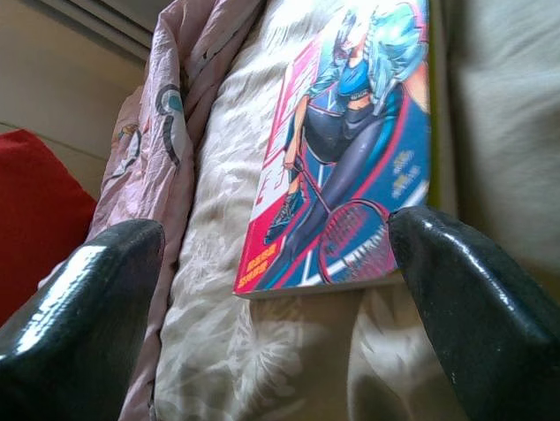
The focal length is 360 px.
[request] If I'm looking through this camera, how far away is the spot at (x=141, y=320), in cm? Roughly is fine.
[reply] approximately 8 centimetres
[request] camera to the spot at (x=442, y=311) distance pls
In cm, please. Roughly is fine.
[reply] approximately 8 centimetres
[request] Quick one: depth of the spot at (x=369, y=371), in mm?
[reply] approximately 140 millimetres
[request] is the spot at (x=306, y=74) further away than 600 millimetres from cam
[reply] no
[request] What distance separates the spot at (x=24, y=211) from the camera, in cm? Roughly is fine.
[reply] approximately 84 centimetres
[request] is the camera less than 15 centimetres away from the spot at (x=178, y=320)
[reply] no
